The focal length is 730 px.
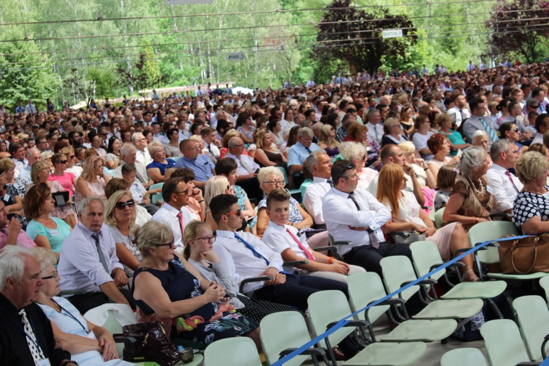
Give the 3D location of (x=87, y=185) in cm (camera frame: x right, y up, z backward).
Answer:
(-203, -2, -791)

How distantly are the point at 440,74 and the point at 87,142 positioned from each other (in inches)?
841

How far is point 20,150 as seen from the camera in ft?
34.2

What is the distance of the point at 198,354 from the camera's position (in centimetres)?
429

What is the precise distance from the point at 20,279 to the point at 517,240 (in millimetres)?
3750

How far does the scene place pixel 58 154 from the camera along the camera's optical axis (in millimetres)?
8547

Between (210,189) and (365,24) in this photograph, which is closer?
(210,189)

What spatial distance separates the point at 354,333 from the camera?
4.85 metres

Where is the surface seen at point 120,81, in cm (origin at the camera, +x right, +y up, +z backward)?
(-1123, 742, -5341)

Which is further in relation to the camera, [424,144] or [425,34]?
[425,34]

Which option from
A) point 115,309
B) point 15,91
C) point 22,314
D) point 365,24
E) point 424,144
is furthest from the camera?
point 15,91

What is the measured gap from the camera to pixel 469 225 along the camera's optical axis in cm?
634

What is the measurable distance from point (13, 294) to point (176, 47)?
6165cm

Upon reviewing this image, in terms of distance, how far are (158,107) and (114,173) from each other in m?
15.5

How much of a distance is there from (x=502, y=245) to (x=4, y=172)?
530 cm

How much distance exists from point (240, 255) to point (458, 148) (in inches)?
235

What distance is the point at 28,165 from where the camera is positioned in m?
10.3

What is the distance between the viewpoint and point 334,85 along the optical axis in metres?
30.5

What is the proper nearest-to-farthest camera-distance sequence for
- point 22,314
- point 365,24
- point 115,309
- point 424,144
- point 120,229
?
point 22,314 → point 115,309 → point 120,229 → point 424,144 → point 365,24

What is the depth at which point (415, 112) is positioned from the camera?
14547mm

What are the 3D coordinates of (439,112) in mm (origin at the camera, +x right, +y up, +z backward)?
(2598, 1114, -11531)

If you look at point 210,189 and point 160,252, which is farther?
point 210,189

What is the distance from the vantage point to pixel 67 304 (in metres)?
4.19
